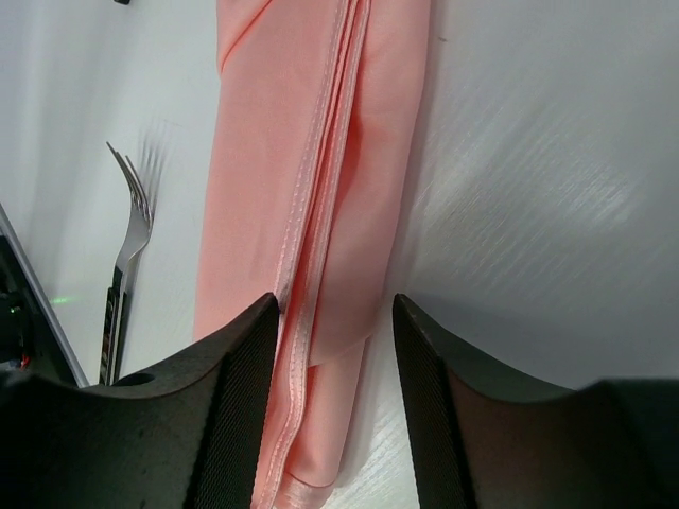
Where along the depth axis is the point at 634,220, counting from the camera? [m] 0.104 metres.
What depth would a depth sensor at the camera report for the point at 228,30? [m] 0.161 metres.
Is the point at 360,234 at less than 0.064 metres from the camera? Return a boolean. False
The point at 106,380 vs the point at 526,290: is the first one nearer the camera? Return a boolean. False
is the point at 128,163 closer than 0.2 metres to the camera
Return a boolean. False
what depth is the point at 219,119 at
[m] 0.170 metres.
